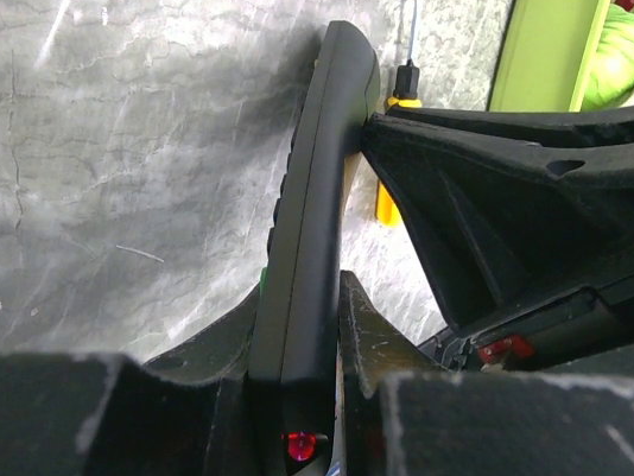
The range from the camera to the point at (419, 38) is 11.3 inches.
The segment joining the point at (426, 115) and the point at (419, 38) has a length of 6.1 inches.
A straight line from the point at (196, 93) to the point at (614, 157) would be 5.3 inches long.
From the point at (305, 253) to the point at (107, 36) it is 3.8 inches.
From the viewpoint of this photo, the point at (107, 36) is 5.4 inches away.
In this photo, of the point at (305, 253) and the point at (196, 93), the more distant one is the point at (196, 93).
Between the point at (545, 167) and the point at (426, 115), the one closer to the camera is the point at (545, 167).
